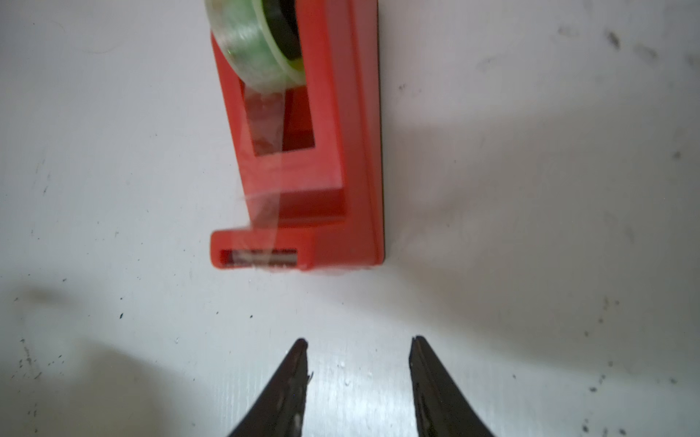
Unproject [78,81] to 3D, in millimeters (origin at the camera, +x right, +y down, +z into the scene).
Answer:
(-275, -125, 246)

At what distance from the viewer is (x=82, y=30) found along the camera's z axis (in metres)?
0.252

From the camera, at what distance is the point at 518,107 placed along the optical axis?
0.124 metres

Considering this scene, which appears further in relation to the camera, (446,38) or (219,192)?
(219,192)

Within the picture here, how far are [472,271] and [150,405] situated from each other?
0.787 feet

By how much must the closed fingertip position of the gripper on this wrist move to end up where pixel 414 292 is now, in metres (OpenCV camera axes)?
(0.033, -0.012, 0.037)

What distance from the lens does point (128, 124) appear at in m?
0.216

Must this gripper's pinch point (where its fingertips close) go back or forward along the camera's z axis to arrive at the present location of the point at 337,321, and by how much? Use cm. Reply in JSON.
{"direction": "forward", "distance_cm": 4.8}

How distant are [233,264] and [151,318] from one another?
0.521ft

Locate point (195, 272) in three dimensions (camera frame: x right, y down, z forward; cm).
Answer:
(-11.4, 3.9, 17.8)

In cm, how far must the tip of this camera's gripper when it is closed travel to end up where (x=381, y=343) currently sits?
4.5

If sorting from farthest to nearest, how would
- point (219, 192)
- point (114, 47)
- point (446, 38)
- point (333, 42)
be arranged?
1. point (114, 47)
2. point (219, 192)
3. point (446, 38)
4. point (333, 42)

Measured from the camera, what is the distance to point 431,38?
0.140 meters

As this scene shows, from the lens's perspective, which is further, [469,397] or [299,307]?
[299,307]

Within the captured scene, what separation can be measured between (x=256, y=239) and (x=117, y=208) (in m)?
0.211

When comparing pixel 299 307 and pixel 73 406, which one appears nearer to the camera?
pixel 299 307

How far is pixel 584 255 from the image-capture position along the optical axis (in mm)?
111

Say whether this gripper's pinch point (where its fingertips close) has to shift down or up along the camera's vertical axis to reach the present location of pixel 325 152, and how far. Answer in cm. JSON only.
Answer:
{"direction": "up", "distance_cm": 7.4}

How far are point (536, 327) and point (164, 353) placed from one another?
0.780ft

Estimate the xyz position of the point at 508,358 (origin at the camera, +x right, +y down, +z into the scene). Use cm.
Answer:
(7.4, 6.4, 11.7)

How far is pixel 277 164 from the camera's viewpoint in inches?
4.05

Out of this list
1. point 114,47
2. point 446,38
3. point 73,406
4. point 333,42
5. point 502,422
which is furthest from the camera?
point 114,47

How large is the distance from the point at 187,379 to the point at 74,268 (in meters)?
0.156

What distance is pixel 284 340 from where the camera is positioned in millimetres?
153

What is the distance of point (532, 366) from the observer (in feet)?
0.373

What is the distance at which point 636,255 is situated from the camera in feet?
0.347

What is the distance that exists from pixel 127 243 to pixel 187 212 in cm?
6.8
